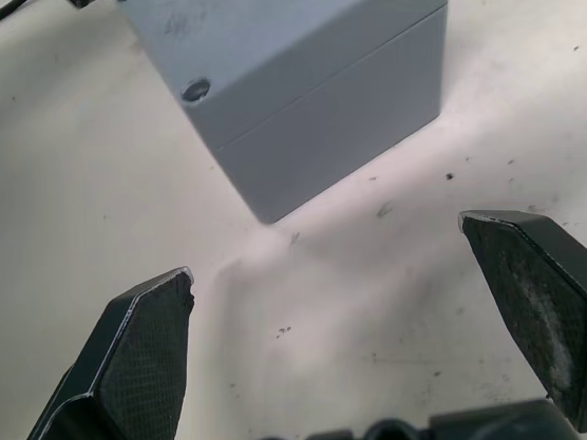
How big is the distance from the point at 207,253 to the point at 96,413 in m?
0.09

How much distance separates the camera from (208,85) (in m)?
0.10

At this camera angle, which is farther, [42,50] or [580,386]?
[42,50]

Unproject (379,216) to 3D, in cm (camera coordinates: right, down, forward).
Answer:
(2.9, -0.1, 13.9)

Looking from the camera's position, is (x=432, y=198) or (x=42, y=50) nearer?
(x=432, y=198)

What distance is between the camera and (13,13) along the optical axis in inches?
10.86

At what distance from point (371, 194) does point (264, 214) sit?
0.123ft

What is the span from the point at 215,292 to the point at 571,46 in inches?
6.32

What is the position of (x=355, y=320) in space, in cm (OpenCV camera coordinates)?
(1.8, 3.0, 12.3)

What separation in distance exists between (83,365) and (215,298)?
0.07 m

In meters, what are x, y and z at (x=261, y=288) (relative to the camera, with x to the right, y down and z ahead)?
(-0.011, 0.023, 0.136)

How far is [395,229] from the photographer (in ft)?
0.44

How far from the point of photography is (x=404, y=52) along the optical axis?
120 mm

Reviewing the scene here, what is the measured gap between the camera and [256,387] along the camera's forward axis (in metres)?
0.12

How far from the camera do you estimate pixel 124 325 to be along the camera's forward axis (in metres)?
0.07

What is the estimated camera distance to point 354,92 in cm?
12.1

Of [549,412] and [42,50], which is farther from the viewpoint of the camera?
[42,50]

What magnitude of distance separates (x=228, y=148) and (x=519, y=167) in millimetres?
95

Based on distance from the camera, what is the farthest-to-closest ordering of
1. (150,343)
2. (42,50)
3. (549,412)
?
1. (42,50)
2. (150,343)
3. (549,412)

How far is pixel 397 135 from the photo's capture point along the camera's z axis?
14.8 centimetres

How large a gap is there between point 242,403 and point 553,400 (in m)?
0.08

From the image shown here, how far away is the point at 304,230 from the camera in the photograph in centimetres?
14.3

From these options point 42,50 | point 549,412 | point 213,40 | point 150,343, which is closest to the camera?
point 549,412
